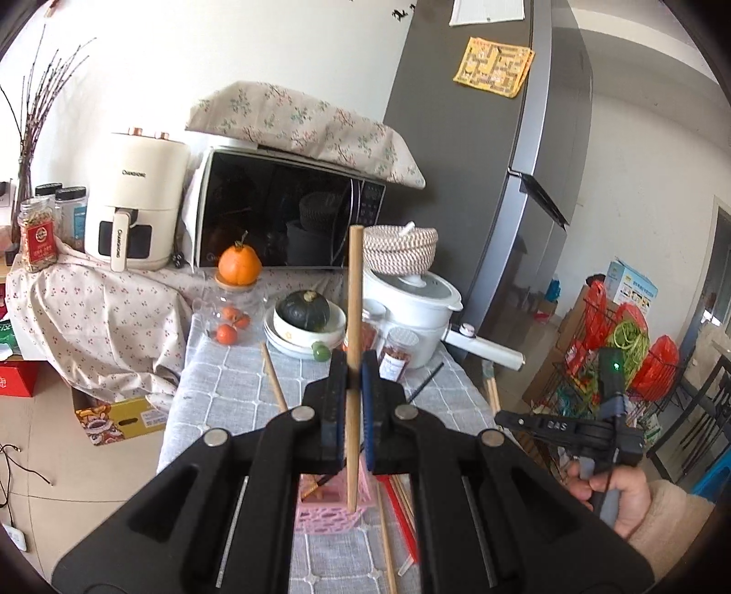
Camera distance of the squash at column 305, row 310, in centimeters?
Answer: 54.5 centimeters from the camera.
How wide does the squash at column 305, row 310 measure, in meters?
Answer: I'd estimate 0.100 meters.
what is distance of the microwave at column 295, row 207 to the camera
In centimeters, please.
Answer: 60.1 centimeters, roughly.
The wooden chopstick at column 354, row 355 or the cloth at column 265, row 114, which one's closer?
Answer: That would be the wooden chopstick.
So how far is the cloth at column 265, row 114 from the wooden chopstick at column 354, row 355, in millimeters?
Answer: Close to 507 millimeters.
